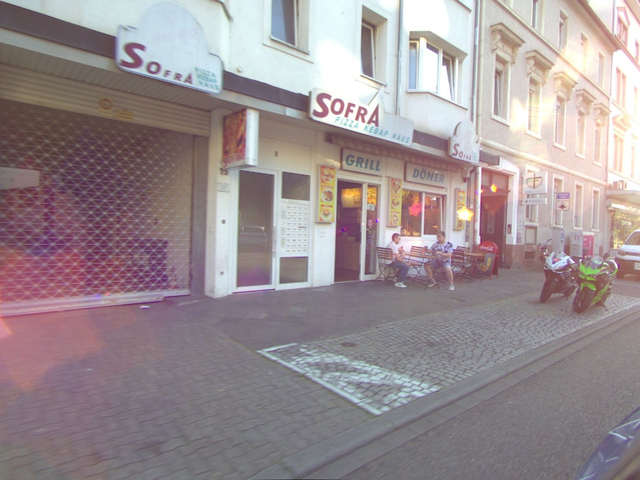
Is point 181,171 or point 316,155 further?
point 316,155

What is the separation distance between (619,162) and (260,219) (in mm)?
24902

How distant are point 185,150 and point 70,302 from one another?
360 centimetres

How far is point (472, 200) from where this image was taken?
12.9 metres

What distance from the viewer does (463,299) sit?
849cm

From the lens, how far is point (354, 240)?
12.7 metres

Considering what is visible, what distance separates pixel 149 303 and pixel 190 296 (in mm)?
689

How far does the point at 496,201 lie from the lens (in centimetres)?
1578

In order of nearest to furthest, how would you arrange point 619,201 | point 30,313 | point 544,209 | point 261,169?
point 30,313 → point 261,169 → point 544,209 → point 619,201

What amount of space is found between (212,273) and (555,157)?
54.4 feet

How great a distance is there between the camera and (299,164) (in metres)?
8.36

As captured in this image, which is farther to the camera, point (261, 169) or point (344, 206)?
point (344, 206)

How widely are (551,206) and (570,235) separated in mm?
2676

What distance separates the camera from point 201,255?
727cm

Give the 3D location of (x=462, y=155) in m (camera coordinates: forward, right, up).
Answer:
(10.41, 3.66, 2.10)

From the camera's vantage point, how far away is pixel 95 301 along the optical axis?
6.18 meters

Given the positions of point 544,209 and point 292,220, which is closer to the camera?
point 292,220

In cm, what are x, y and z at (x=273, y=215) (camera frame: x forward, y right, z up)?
(789, -93, 46)

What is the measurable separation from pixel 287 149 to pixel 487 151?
8389mm

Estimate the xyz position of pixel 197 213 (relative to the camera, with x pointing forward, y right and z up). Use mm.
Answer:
(7193, -2254, 470)

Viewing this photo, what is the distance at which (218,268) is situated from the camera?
7.12 meters

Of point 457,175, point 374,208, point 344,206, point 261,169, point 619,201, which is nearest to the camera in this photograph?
point 261,169

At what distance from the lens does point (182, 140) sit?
822cm
